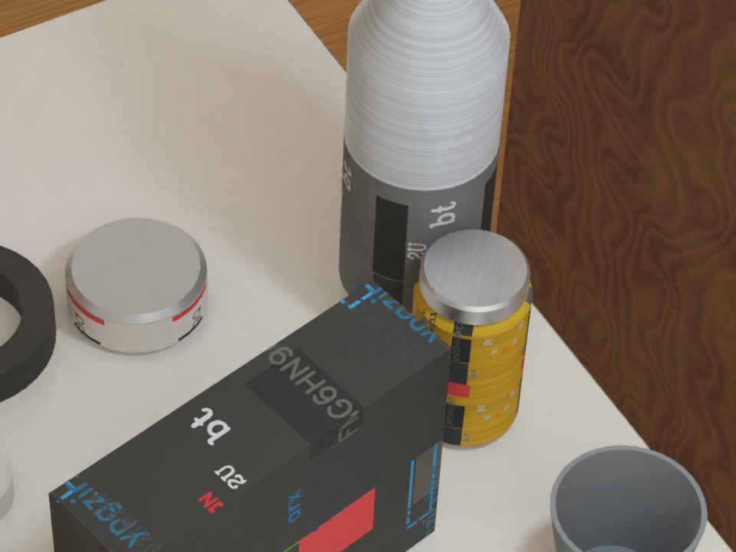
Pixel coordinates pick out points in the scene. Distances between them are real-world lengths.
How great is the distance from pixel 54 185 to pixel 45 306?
123mm

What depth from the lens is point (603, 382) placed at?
212.5cm

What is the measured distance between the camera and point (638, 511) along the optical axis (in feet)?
4.727

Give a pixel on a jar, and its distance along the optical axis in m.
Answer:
(478,326), 1.427 m

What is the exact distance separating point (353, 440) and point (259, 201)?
0.334m

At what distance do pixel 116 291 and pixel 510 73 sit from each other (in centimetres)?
135.9

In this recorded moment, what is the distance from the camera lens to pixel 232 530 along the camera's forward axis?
1297mm

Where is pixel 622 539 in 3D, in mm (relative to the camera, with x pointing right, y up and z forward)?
(144, -148, 1457)

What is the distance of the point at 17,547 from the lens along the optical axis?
1451 mm

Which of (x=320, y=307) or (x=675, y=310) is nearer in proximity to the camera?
(x=320, y=307)

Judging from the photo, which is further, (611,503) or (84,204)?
(84,204)

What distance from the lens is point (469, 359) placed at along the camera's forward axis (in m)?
1.442

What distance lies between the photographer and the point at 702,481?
203.0cm

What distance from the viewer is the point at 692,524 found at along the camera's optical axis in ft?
4.599

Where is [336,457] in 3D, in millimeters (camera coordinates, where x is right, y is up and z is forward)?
(-16, -93, 1328)

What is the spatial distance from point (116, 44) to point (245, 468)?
0.511 meters

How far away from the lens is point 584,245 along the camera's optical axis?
6.768 feet

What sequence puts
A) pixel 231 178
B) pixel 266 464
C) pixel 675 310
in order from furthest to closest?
1. pixel 675 310
2. pixel 231 178
3. pixel 266 464
